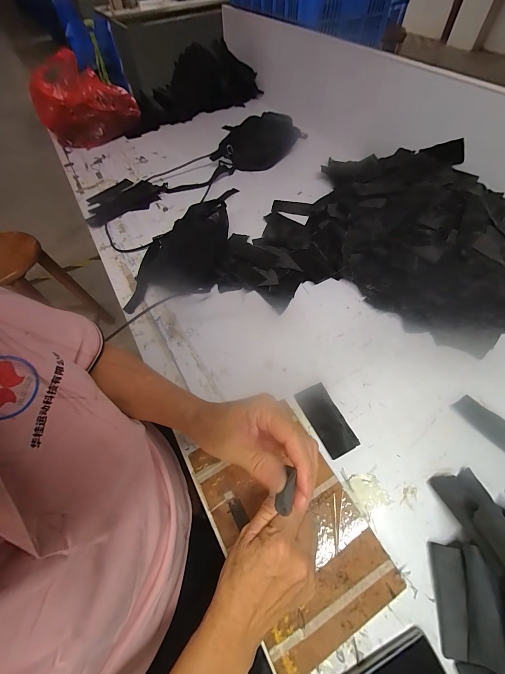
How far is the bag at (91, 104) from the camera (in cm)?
99.3
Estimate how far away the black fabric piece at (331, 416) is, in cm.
44.7
